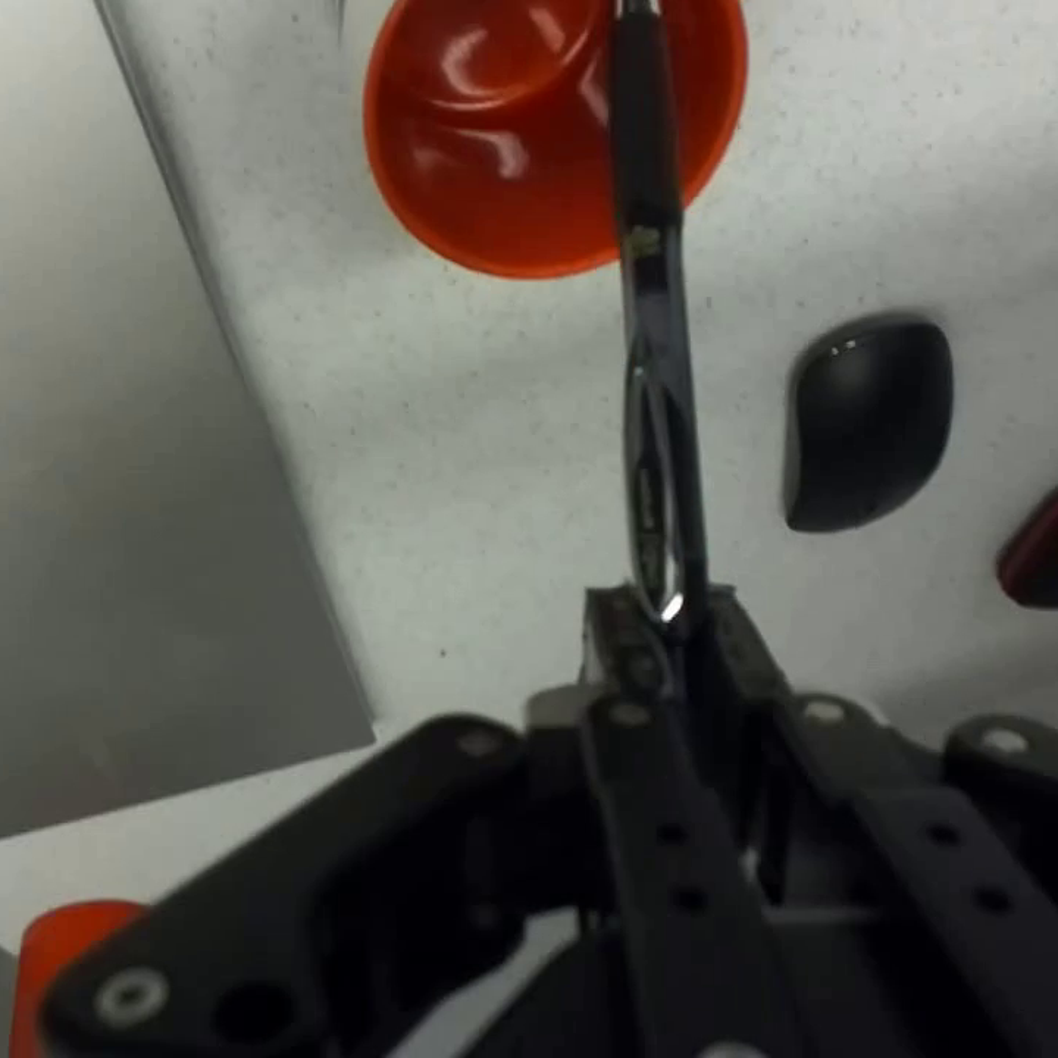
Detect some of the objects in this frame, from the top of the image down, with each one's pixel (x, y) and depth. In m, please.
orange plastic object: [484, 121]; 0.313 m
black computer mouse: [870, 413]; 0.411 m

